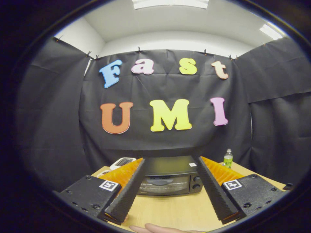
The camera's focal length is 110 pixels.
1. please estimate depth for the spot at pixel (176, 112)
0.929 meters.
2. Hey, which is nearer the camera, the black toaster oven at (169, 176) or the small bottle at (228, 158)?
The black toaster oven is closer to the camera.
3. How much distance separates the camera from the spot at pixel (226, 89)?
It's about 0.945 meters away.
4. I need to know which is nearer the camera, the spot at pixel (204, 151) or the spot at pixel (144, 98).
Pretty sure it's the spot at pixel (204, 151).
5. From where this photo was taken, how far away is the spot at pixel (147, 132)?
Maybe 0.877 meters.
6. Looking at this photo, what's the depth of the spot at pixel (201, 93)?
It's roughly 0.981 meters from the lens.
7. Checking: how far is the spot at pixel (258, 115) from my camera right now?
It's about 0.709 meters away.
